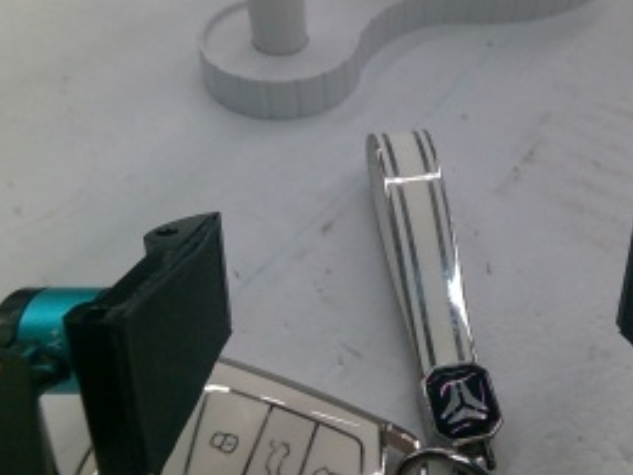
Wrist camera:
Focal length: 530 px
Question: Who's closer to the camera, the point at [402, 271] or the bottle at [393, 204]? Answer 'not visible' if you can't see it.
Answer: not visible

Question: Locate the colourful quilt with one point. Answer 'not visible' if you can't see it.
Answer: not visible

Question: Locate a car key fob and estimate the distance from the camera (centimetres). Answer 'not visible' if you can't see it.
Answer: [264, 464], 10 centimetres

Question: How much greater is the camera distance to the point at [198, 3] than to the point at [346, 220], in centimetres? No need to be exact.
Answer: 8

